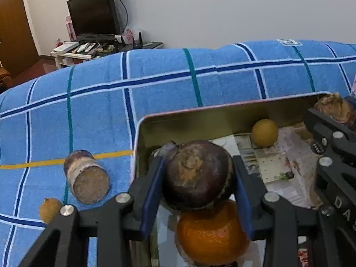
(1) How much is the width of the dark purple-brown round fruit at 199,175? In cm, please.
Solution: 3.9 centimeters
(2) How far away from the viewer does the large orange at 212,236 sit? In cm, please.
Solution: 9.1 centimeters
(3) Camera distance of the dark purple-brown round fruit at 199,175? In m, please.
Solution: 0.096 meters
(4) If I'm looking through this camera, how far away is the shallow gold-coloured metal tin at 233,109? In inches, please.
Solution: 6.6 inches
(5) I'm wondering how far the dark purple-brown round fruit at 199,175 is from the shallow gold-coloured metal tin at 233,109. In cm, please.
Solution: 8.6 centimeters
